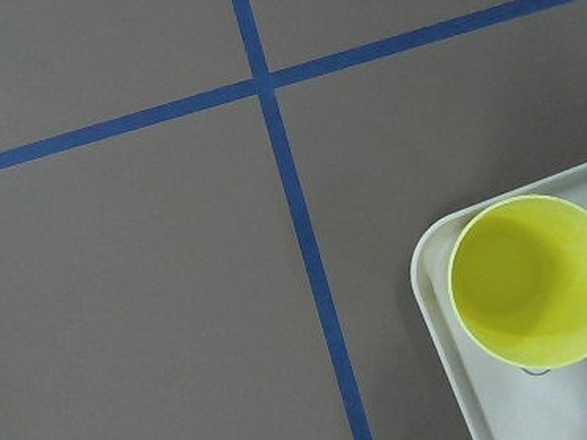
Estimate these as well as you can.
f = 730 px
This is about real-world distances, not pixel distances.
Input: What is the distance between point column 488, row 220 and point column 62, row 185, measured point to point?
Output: 24.8 cm
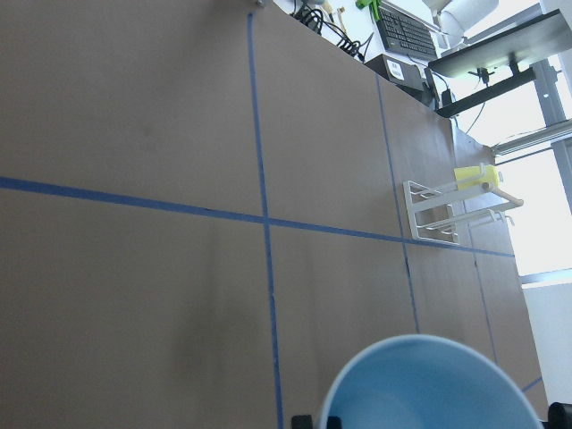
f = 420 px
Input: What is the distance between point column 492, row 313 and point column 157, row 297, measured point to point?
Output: 100.5 cm
